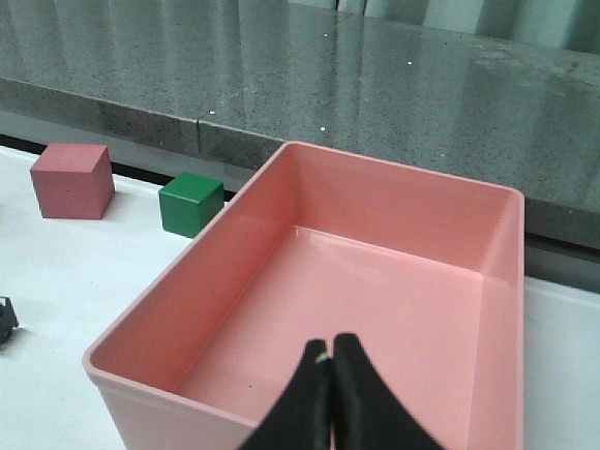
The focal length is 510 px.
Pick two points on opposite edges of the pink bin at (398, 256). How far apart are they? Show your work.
Actual size ~ 25.3 cm
Edges: (128, 308), (521, 323)
Size in pixels = sqrt((521 - 128)**2 + (323 - 308)**2) = 393 px
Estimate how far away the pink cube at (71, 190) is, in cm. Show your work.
Actual size ~ 8.0 cm
Edges: (71, 217), (73, 144)
Size in pixels = sqrt((73 - 71)**2 + (217 - 144)**2) = 73 px
Depth = focal length * actual size / size in pixels = 510 * 8.0 / 73 = 55.9 cm
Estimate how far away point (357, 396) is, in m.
0.085
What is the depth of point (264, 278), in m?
0.489
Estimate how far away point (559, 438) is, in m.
0.386
